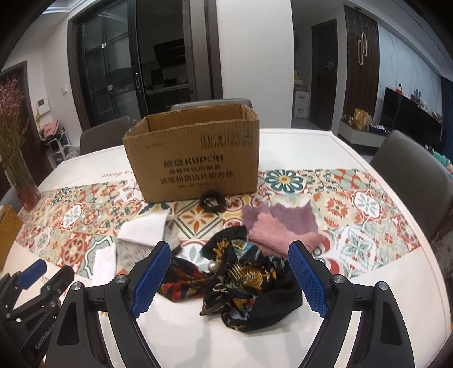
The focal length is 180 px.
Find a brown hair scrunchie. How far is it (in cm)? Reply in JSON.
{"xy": [212, 201], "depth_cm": 33.9}
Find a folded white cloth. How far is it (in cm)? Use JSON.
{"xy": [144, 229], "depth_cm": 25.2}
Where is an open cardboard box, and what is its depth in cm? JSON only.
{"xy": [195, 161], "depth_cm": 28.6}
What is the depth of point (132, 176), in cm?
44.0
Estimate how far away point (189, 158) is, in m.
0.282
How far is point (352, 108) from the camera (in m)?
1.854
